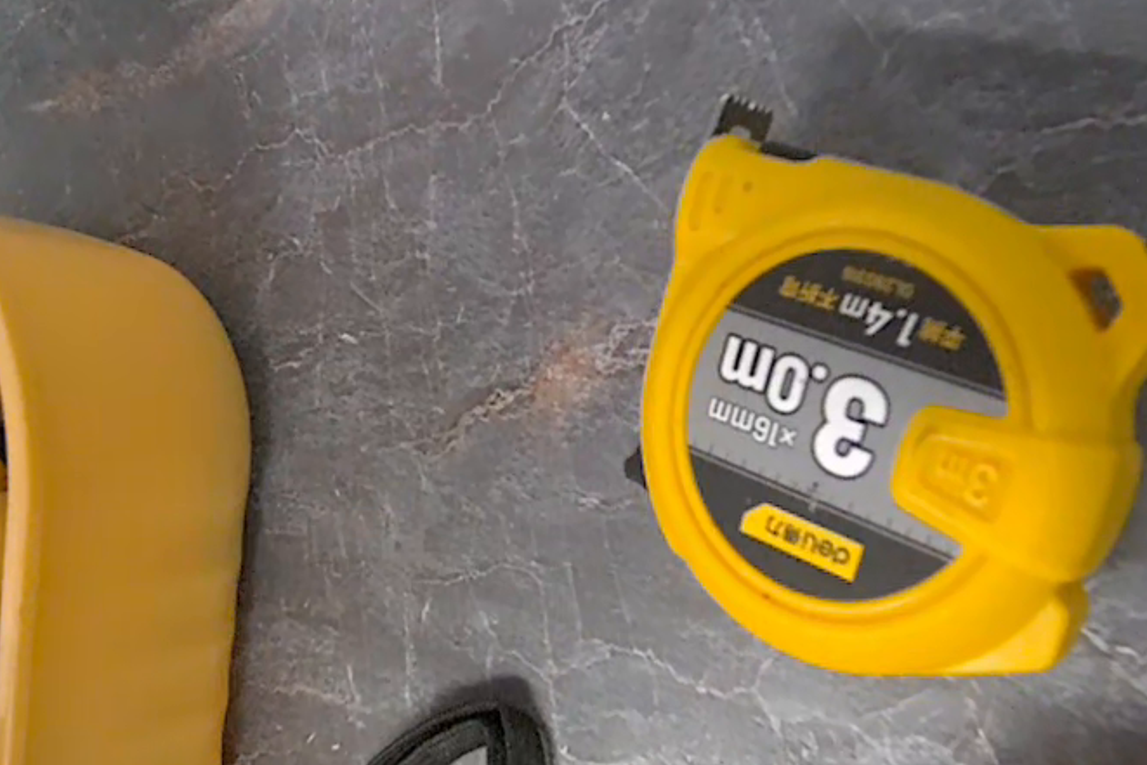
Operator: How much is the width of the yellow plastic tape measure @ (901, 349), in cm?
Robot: 6.0
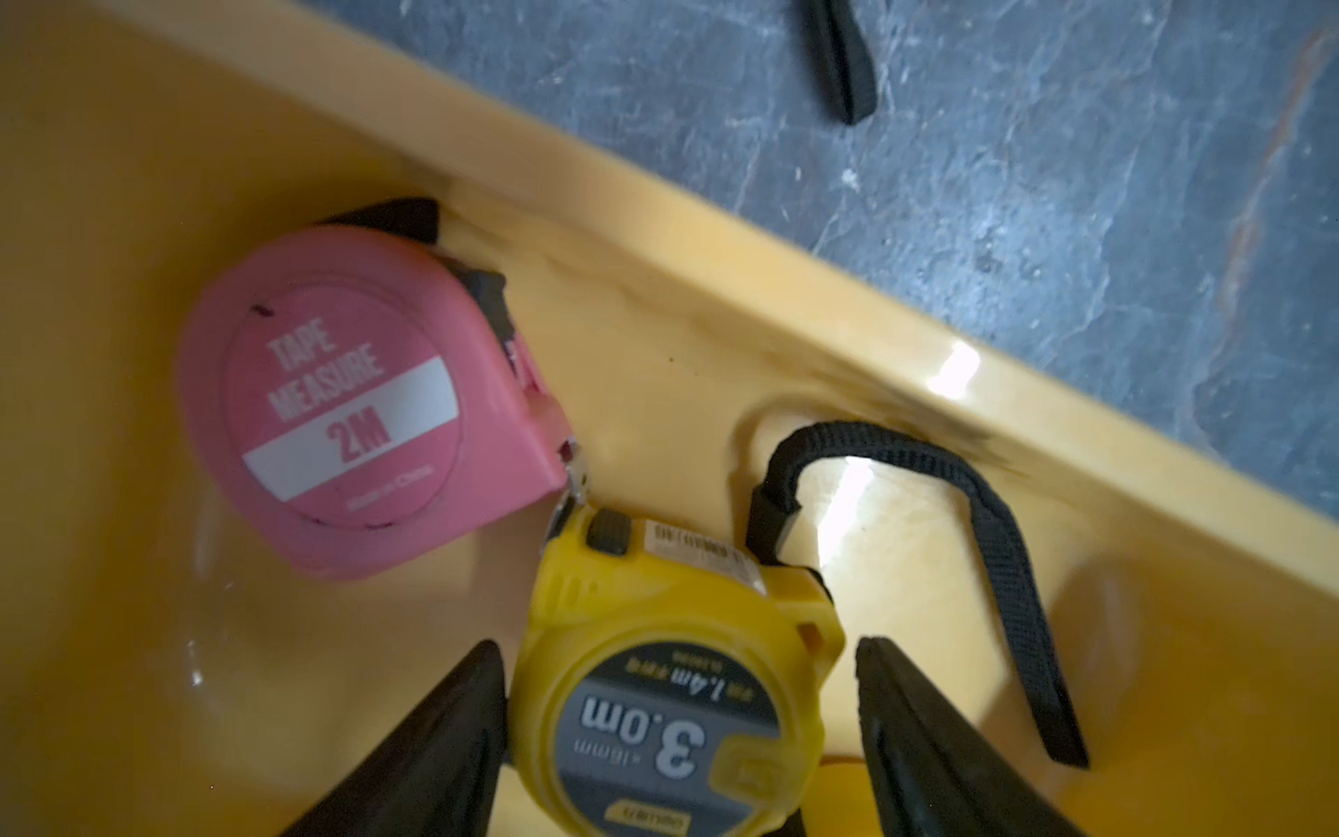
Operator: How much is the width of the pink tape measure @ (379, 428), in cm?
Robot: 5.7
